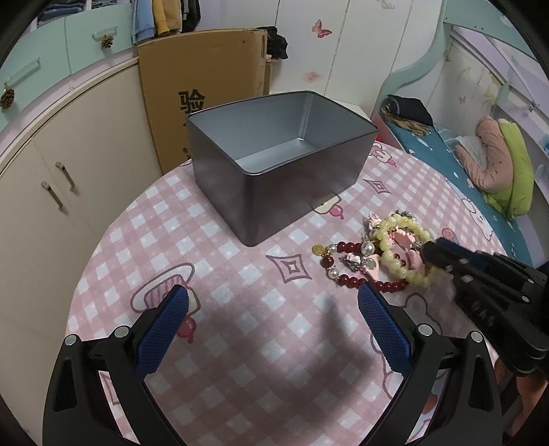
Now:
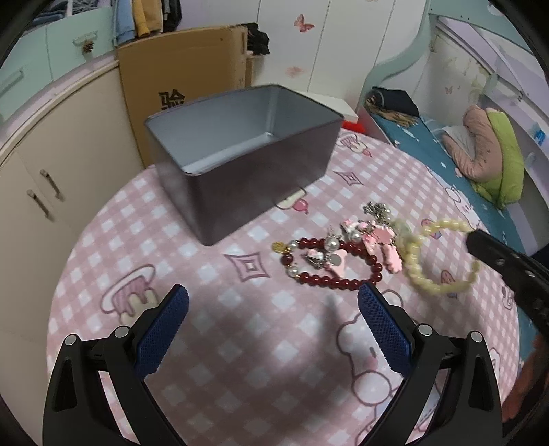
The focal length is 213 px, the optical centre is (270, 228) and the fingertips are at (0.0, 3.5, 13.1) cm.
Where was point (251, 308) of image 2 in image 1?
[294, 309]
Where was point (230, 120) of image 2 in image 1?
[267, 123]
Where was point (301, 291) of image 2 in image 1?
[340, 292]
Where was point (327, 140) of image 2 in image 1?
[364, 149]
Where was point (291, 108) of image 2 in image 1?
[325, 116]
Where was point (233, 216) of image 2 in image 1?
[273, 218]
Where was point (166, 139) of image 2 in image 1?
[213, 137]
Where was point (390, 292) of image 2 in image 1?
[417, 295]
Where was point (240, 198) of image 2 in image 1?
[280, 201]
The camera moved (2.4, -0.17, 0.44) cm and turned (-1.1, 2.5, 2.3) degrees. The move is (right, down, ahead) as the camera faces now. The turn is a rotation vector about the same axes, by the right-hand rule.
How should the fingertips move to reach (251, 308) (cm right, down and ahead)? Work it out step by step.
Match in image 1: (294, 309)
Lens distortion: small
Corrected for the turn = (294, 309) rotated by (1.1, -2.5, -2.3) degrees = (288, 303)
Shift in x = 288 - 251 = 37 px
Pixels from centre = 288 - 270 = 18 px
Depth = (focal length * move right - pixels from centre * move ahead) / shift = (213 * 2.4 - 18 * 0.44) / 37 = (511.2 - 7.92) / 37 = 503.28 / 37 = 13.6 cm
Right of the camera ~ -1.3 cm
Down from the camera ~ 5.4 cm
Offset = (right, down, depth) - fingertips = (-1.3, 5.4, 13.6) - (0.0, 3.5, 13.1) = (-1.3, 1.9, 0.5) cm
Between the fingers? no
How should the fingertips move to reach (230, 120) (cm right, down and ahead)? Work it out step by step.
Match in image 1: (267, 123)
Lens distortion: too large to triangulate
Depth ~ 19.0 cm
Right of the camera ~ -4.1 cm
Down from the camera ~ -10.8 cm
Offset = (right, down, depth) - fingertips = (-4.1, -10.8, 19.0) - (0.0, 3.5, 13.1) = (-4.1, -14.3, 5.9) cm
Between the fingers? no
